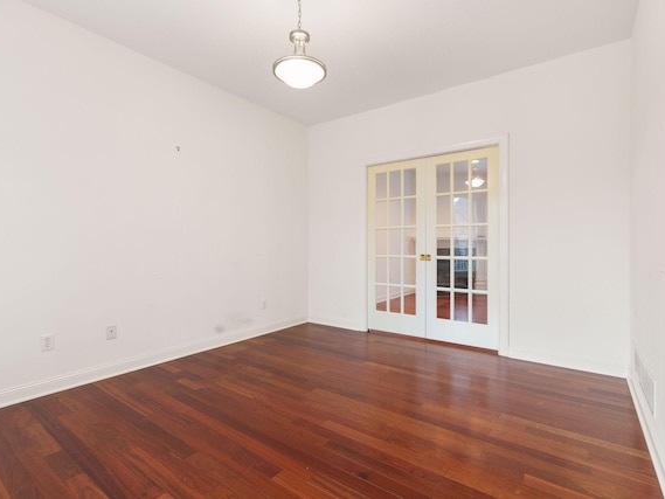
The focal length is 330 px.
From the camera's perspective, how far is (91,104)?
2750 millimetres

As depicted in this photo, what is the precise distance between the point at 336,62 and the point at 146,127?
6.05ft

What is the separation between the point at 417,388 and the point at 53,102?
350 cm

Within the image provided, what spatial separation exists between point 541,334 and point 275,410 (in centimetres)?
248

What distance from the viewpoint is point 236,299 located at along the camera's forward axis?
388 cm

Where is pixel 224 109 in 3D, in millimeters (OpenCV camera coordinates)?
(-1194, -1561, 3752)

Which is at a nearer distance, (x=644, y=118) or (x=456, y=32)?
(x=644, y=118)

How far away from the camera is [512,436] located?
1887 mm

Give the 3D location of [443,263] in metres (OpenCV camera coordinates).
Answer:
(1.24, 0.16, 3.70)

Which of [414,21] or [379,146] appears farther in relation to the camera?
[379,146]

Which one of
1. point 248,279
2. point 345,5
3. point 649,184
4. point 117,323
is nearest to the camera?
point 649,184

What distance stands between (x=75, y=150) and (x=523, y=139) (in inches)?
152

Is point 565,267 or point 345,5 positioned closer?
point 345,5

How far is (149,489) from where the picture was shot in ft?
5.03

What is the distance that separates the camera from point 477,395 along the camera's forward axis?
2.41 meters

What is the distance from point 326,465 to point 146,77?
344 centimetres

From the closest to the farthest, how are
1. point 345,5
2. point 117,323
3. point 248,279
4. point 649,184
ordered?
1. point 649,184
2. point 345,5
3. point 117,323
4. point 248,279

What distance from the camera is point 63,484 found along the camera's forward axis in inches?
62.1

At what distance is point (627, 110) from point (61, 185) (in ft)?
14.8

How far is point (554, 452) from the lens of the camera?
1.73 m

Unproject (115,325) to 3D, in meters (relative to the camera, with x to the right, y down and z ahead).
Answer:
(-1.86, 0.65, 2.91)

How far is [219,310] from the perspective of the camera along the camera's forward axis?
370cm

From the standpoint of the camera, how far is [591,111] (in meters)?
2.81
